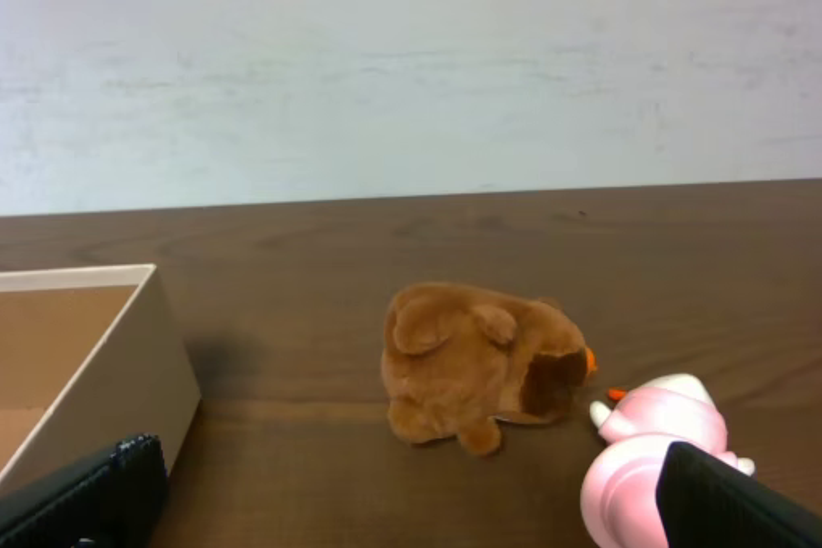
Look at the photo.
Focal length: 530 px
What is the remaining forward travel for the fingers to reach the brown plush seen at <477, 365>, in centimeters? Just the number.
16.1
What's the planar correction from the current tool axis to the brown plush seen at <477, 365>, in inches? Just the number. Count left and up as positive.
(-1.5, -3.1)
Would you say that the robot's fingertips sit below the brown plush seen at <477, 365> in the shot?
yes
